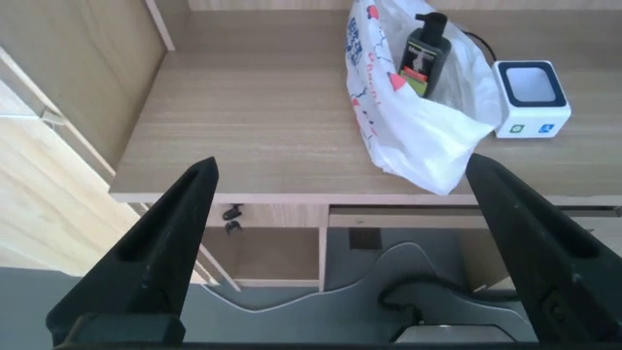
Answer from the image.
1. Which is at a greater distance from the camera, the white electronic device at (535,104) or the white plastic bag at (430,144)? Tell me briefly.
Farther: the white electronic device
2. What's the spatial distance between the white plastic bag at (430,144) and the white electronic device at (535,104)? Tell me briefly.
About 21.0 cm, straight-line.
